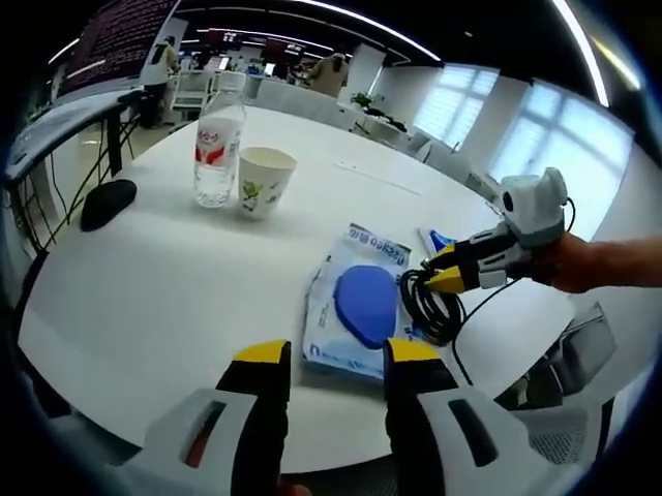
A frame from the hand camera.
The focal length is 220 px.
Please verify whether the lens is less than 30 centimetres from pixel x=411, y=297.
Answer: yep
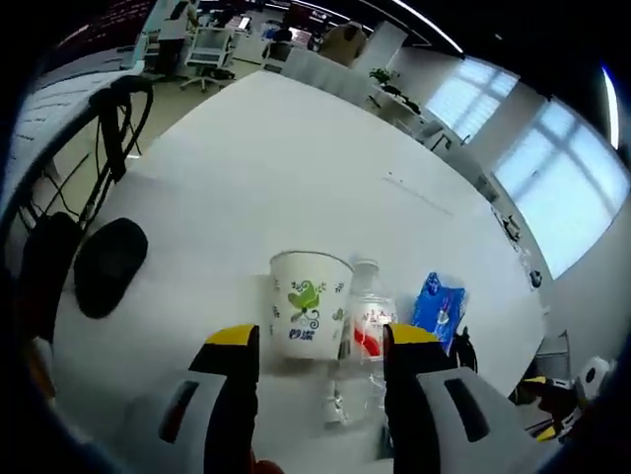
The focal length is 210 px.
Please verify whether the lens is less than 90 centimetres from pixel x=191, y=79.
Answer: nope
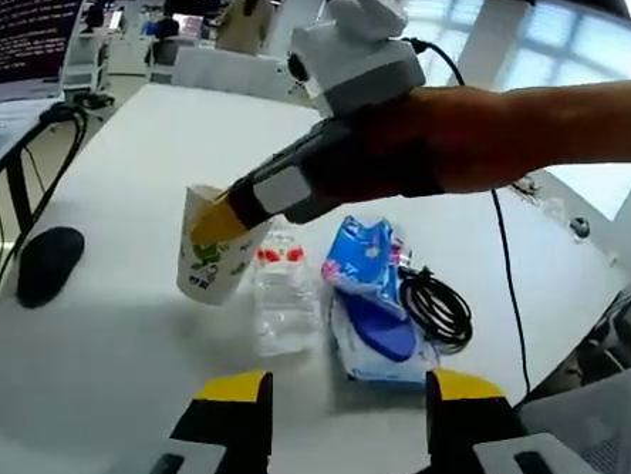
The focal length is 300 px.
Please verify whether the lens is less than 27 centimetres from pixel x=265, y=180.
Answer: yep
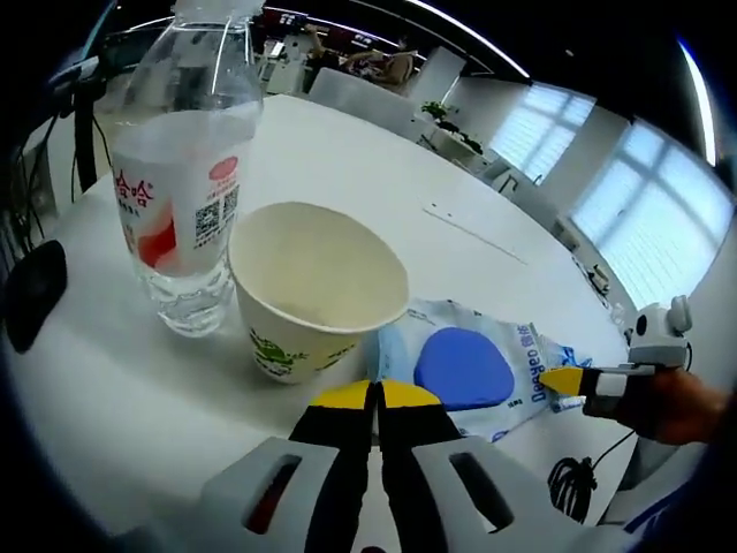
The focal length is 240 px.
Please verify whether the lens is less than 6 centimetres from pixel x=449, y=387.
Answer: nope
